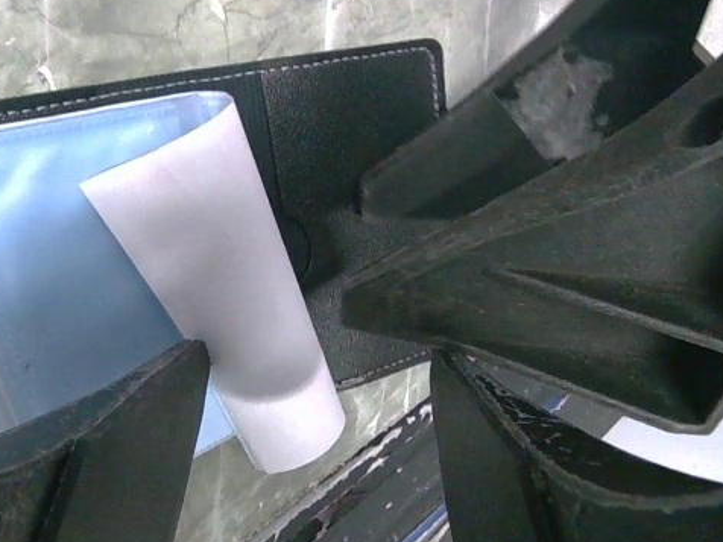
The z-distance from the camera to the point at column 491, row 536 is 0.104m.
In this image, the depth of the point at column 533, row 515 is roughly 0.085m.
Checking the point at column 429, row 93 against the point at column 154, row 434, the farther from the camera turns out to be the point at column 429, row 93.
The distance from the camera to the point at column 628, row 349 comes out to 0.131m.
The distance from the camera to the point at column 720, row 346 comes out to 0.114m.
